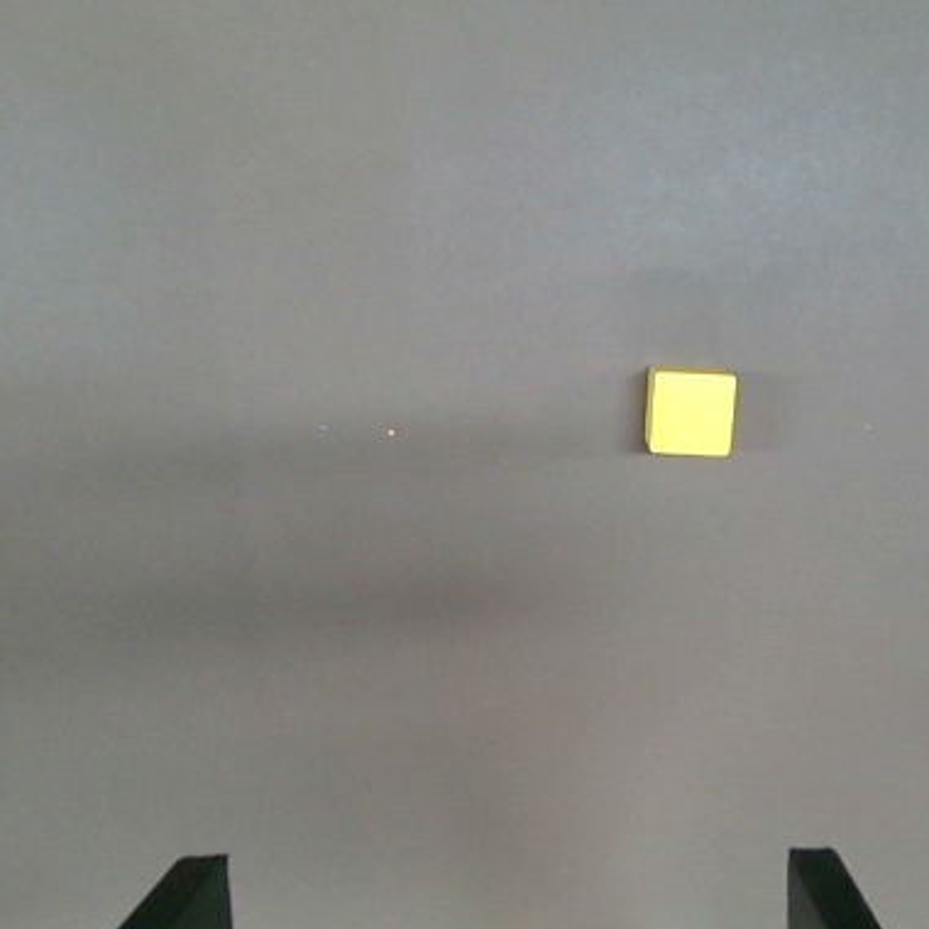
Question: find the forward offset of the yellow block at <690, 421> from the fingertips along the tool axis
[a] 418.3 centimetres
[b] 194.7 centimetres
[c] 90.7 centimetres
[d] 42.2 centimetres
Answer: [d]

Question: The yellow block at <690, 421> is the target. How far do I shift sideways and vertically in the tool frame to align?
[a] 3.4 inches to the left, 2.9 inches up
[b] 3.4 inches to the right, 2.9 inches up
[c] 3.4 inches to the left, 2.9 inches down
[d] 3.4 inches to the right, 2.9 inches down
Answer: [b]

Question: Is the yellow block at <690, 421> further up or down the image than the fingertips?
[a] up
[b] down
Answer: [a]

